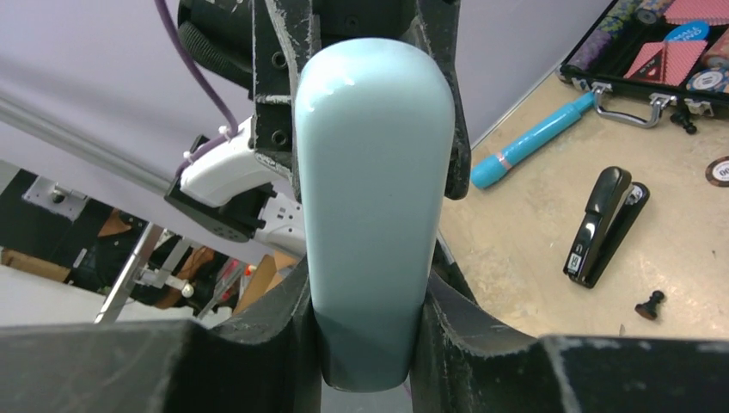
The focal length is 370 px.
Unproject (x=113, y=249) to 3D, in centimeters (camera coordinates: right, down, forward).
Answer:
(-111.7, 16.2, 159.8)

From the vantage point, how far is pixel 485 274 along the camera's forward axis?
0.604m

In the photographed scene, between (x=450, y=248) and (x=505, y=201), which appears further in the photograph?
(x=450, y=248)

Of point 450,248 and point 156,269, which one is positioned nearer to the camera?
point 450,248

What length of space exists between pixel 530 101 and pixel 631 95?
0.623 ft

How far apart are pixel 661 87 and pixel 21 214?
1.347 m

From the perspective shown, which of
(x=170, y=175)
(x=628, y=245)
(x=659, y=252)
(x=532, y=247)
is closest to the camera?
(x=659, y=252)

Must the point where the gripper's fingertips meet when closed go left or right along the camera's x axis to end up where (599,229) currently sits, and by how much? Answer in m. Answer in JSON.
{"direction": "right", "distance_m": 0.279}

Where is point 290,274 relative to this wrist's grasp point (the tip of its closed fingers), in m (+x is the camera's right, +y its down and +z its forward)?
(-0.022, -0.007, -0.036)

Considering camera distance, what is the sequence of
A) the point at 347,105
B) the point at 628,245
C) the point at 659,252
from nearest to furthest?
the point at 347,105
the point at 659,252
the point at 628,245

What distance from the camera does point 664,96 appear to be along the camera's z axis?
476 mm

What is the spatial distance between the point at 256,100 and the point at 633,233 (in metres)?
0.496

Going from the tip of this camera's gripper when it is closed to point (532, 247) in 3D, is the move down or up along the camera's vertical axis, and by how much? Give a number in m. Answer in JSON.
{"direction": "down", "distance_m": 0.028}

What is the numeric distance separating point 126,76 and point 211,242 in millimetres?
509

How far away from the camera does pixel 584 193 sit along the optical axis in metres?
0.539

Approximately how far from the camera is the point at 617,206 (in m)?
0.456

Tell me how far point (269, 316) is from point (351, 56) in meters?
0.057

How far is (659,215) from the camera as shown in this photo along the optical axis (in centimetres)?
45.2

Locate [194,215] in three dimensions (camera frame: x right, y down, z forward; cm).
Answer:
(-22.1, 0.5, 46.6)

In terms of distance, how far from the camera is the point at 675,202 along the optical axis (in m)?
0.444

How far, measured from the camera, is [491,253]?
61.4cm

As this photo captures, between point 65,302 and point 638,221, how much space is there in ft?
10.533

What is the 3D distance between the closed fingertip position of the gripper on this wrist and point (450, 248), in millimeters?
560

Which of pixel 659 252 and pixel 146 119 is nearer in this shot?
pixel 659 252

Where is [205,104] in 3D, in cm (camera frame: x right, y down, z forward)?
(-29.4, -18.9, 65.7)

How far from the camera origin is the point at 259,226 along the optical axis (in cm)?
49.2

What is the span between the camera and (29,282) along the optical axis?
2.434m
